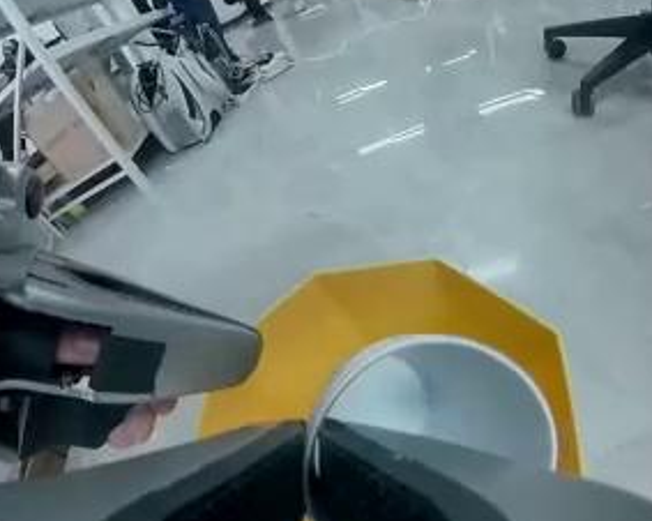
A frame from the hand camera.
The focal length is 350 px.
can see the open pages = False
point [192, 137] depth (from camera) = 141 centimetres
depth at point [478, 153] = 72 centimetres
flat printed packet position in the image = No flat printed packet visible
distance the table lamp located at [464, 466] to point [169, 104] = Not in the image
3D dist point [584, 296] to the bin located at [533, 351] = 36 centimetres
